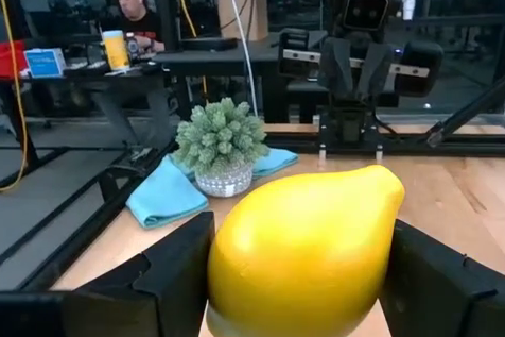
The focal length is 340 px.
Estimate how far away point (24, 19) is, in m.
3.430
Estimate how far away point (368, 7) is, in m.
0.386
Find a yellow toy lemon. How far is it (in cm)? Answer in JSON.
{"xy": [301, 247], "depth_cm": 7.3}
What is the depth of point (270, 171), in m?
0.616
